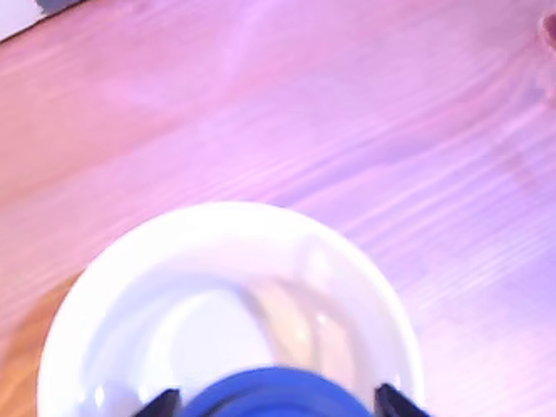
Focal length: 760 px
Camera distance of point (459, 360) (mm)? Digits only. 244
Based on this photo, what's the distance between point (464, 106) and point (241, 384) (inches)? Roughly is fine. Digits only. 7
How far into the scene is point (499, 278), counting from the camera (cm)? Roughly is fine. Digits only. 25
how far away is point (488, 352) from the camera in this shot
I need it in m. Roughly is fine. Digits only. 0.24
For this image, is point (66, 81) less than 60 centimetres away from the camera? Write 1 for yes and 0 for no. 1
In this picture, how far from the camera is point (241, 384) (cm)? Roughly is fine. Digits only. 10
